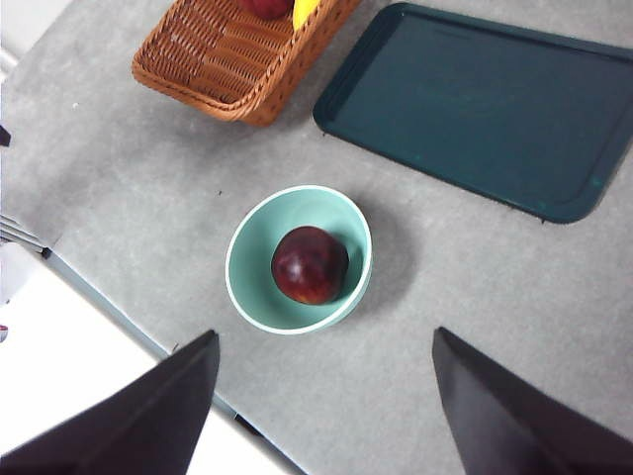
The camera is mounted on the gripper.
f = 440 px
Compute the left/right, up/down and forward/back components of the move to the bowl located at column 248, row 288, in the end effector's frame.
6.3 centimetres left, 10.1 centimetres down and 22.3 centimetres forward

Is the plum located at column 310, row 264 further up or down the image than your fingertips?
Up

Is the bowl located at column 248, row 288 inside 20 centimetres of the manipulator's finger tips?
Nope

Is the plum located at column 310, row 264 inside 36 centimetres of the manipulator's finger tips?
Yep

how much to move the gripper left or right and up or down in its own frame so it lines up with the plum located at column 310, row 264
1.1 centimetres left and 6.8 centimetres down

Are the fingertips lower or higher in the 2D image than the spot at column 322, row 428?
Higher

